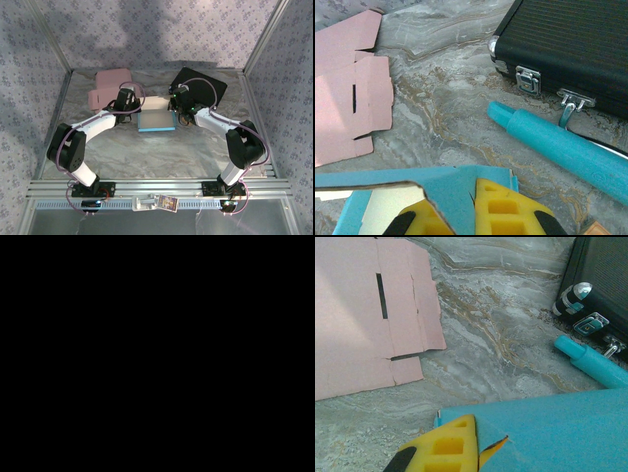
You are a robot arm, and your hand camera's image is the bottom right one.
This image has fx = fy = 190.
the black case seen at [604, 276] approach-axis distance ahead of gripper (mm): 213
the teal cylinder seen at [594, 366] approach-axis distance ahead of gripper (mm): 155
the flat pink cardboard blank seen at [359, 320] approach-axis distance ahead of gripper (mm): 111
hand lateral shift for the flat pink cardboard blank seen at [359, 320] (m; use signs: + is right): -0.114
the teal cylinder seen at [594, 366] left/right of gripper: right
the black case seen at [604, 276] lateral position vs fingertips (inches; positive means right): +6.8
